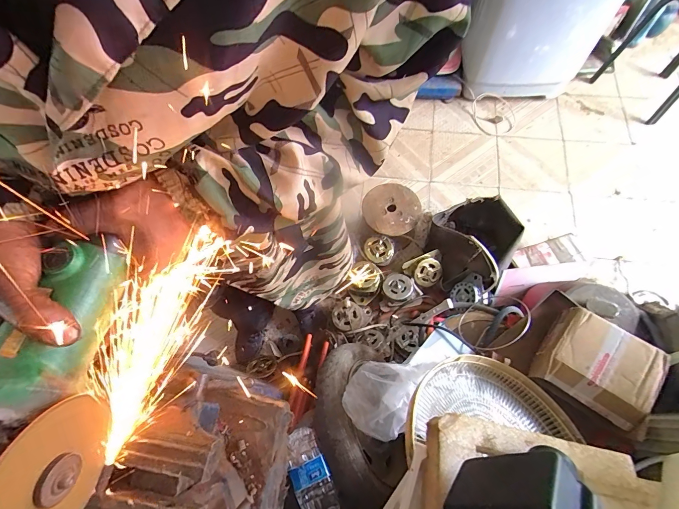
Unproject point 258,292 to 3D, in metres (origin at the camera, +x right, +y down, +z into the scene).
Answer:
(-0.153, 0.073, 0.628)

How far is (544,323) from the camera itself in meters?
0.866

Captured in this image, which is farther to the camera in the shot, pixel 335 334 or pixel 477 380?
pixel 335 334

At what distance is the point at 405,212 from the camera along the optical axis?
1326 millimetres

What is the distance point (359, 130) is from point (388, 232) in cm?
95.7

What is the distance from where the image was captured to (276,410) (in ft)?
1.416

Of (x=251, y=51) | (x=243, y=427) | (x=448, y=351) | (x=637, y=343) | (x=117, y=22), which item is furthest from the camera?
(x=448, y=351)

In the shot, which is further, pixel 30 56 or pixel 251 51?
pixel 251 51

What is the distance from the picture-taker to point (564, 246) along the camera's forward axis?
1.212 meters

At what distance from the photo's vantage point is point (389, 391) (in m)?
0.783

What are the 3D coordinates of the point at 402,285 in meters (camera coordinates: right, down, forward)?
(0.238, 0.119, 1.267)

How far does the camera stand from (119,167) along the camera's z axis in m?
0.235

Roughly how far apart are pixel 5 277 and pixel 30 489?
137mm

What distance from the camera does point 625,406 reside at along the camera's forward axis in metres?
0.706

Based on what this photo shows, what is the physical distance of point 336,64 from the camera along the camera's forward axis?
0.840 ft

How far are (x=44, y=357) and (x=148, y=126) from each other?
0.178 m

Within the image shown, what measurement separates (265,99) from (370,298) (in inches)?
43.83

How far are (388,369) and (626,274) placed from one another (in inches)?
38.94

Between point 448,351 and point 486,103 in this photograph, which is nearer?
point 448,351

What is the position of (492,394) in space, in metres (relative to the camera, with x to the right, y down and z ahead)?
(0.363, 0.334, 0.796)

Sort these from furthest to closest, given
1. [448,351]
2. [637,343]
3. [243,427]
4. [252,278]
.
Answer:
[448,351] > [637,343] > [252,278] > [243,427]

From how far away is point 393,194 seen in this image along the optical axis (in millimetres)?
1366

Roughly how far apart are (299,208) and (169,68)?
179mm
